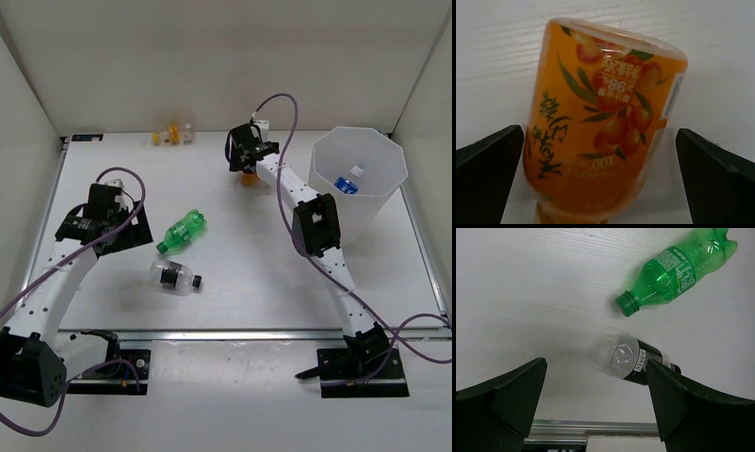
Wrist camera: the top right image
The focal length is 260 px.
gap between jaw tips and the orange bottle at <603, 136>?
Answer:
2.1 in
